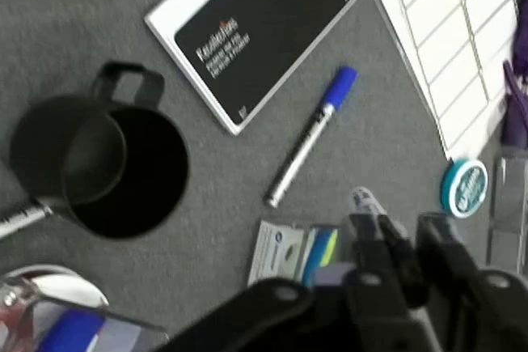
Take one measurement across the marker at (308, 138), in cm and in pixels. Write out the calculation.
True size ≈ 15.9 cm
Opposite edges: (269, 206), (351, 68)
Apparent size = √((351 − 269)² + (206 − 68)²) = 161 px
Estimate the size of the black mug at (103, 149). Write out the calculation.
True size ≈ 10.0 cm
Opposite edges: (71, 95), (151, 229)
Apparent size = √((151 − 71)² + (229 − 95)²) = 156 px
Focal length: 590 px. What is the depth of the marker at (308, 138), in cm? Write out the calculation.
Depth = focal length × true size ÷ apparent size = 590 × 15.9 ÷ 161 = 58.3 cm
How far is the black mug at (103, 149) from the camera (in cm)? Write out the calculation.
Depth = focal length × true size ÷ apparent size = 590 × 10.0 ÷ 156 = 37.8 cm
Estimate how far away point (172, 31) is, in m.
0.44
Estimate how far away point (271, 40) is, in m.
0.51
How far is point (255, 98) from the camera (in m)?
0.51
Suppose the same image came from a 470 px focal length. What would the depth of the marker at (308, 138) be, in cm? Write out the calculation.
Depth = focal length × true size ÷ apparent size = 470 × 15.9 ÷ 161 = 46.4 cm
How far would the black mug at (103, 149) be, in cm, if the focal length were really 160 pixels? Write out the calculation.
Depth = focal length × true size ÷ apparent size = 160 × 10.0 ÷ 156 = 10.3 cm
